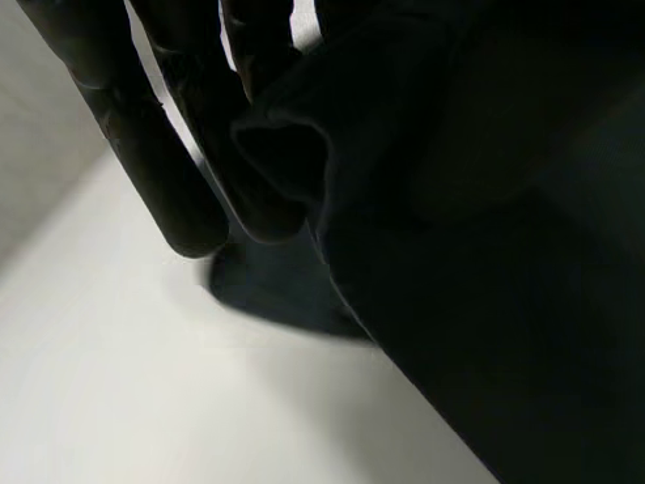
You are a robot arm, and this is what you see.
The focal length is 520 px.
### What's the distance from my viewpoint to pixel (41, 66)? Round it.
66 centimeters

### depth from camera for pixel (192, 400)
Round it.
30 centimeters

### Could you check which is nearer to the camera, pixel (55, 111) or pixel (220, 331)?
pixel (220, 331)

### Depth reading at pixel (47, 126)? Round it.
68 centimeters

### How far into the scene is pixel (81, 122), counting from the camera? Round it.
70 centimeters

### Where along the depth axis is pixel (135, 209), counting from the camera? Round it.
52 centimeters

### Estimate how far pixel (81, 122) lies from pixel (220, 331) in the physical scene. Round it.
50 centimeters

